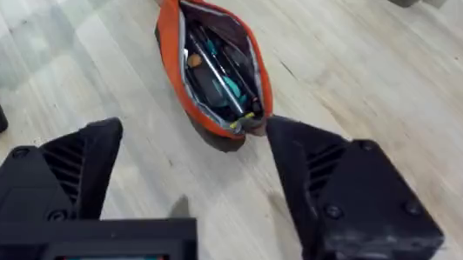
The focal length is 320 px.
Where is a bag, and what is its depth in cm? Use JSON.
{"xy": [212, 67], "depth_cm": 41.9}
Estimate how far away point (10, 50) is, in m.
0.51
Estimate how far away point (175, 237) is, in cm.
9.2
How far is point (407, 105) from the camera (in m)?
0.42
